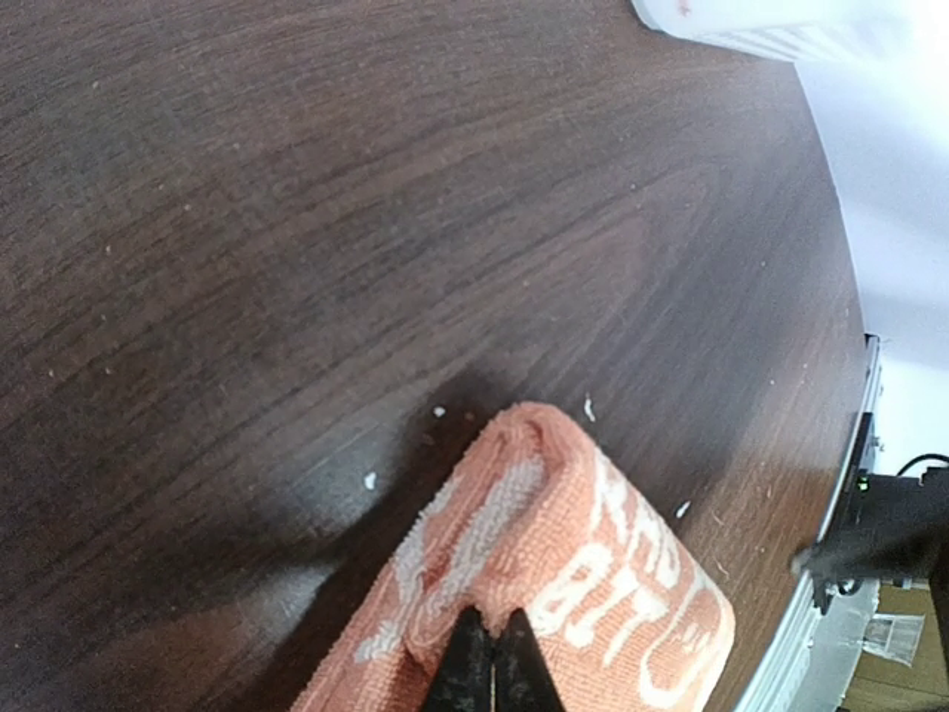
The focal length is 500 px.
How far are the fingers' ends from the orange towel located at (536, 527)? The orange towel located at (536, 527) lies roughly 25 millimeters from the fingertips.
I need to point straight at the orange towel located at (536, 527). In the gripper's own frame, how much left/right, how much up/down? To line the gripper up with the orange towel located at (536, 527) in its own frame, it should move 8 millimeters right and 23 millimeters up.
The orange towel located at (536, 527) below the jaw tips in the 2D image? No.
